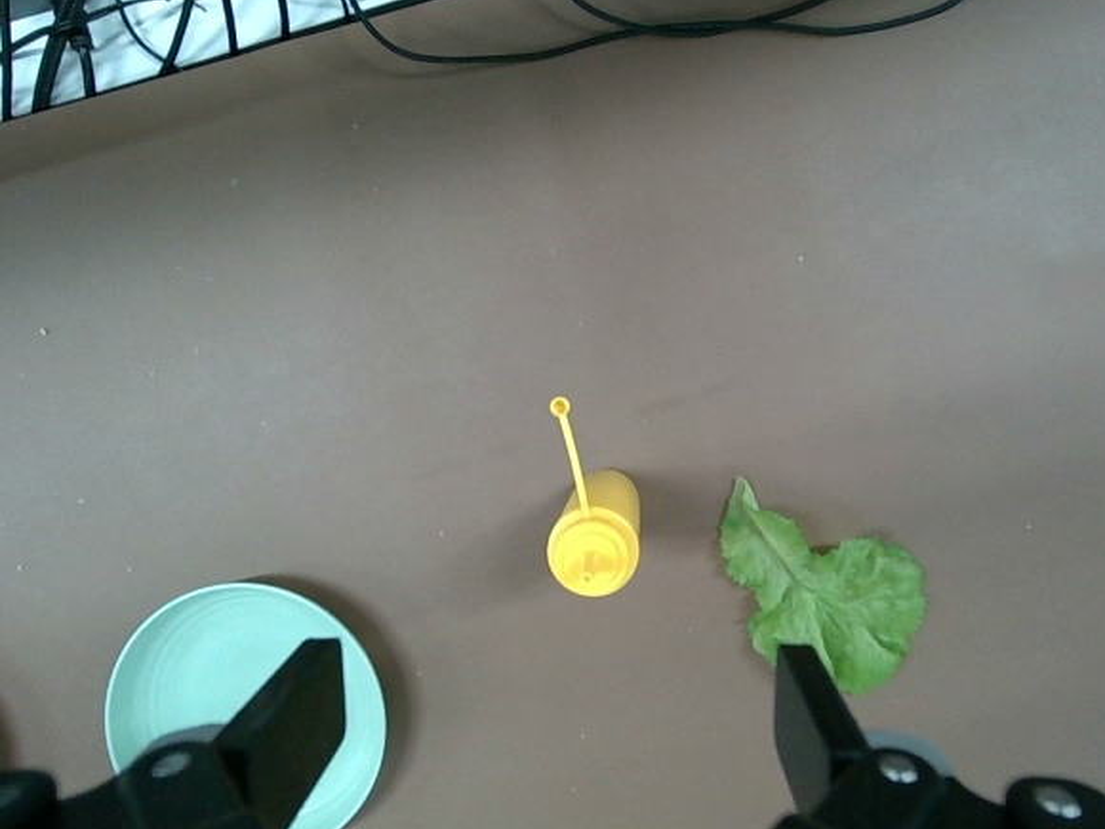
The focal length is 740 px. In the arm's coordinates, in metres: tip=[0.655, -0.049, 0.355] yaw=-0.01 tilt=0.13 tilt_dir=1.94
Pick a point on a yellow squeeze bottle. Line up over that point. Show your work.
Yellow squeeze bottle: at (595, 536)
Going straight down, the gripper lands at: (612, 501)
Offset right in the image ≈ -0.008 m
Offset up in the image ≈ -0.012 m
Image right, in the arm's axes = (cos(yaw), sin(yaw)) = (cos(-0.01), sin(-0.01)) = (1.000, -0.010)
Image up, in the arm's axes = (-sin(yaw), cos(yaw)) = (0.010, 1.000)
Move = offset right × image right + offset up × image up = -0.008 × (1.000, -0.010) + (-0.012) × (0.010, 1.000) = (-0.008, -0.012) m
Goal = tip + move = (0.655, -0.049) + (-0.008, -0.012) = (0.647, -0.061) m
Distance to move = √((-0.008)² + (-0.012)²) = 0.014 m
Lined up already (within 0.02 m)? 0.014 < 0.02, so yes
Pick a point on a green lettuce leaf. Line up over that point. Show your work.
Green lettuce leaf: at (852, 603)
Going straight down, the gripper lands at: (612, 501)
Offset right in the image ≈ 0.159 m
Offset up in the image ≈ -0.087 m
Image right, in the arm's axes = (cos(yaw), sin(yaw)) = (cos(-0.01), sin(-0.01)) = (1.000, -0.010)
Image up, in the arm's axes = (-sin(yaw), cos(yaw)) = (0.010, 1.000)
Move = offset right × image right + offset up × image up = 0.159 × (1.000, -0.010) + (-0.087) × (0.010, 1.000) = (0.158, -0.089) m
Goal = tip + move = (0.655, -0.049) + (0.158, -0.089) = (0.813, -0.138) m
Distance to move = √(0.158² + (-0.089)²) = 0.181 m
Lined up already (within 0.02 m)? 0.181 ≥ 0.02, so no
